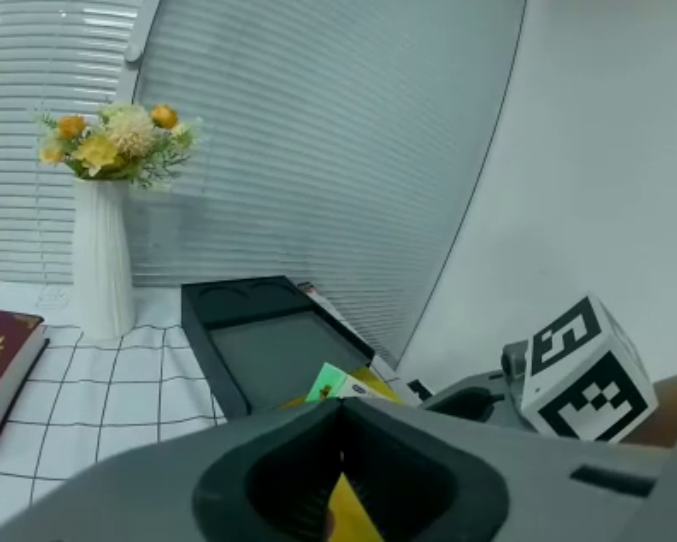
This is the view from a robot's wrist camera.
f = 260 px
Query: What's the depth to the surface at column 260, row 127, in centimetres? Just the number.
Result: 48.8
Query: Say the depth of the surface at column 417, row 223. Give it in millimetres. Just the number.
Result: 861
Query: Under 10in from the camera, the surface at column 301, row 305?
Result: no
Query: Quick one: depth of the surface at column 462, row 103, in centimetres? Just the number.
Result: 72.7
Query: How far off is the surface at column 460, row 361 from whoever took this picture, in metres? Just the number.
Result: 1.002
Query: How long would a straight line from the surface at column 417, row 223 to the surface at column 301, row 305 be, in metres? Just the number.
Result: 0.586
